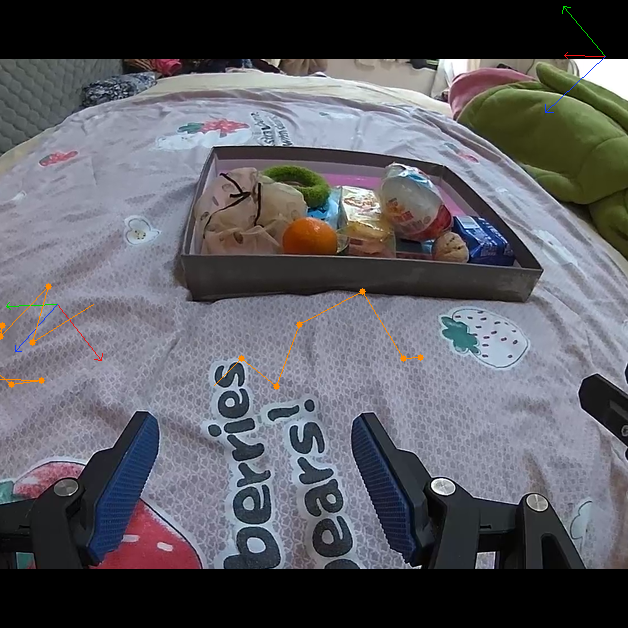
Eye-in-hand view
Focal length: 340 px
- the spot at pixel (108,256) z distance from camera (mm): 230
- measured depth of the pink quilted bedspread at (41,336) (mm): 165
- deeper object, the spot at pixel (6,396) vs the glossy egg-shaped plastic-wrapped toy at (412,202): glossy egg-shaped plastic-wrapped toy at (412,202)
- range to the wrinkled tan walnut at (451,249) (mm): 266
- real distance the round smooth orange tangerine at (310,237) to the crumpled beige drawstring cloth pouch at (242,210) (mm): 54
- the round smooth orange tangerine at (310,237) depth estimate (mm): 232
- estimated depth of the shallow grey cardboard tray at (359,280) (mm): 235
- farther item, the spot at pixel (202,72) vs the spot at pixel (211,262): spot at pixel (202,72)
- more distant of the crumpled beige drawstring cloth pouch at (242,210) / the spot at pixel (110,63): spot at pixel (110,63)
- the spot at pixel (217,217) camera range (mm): 231
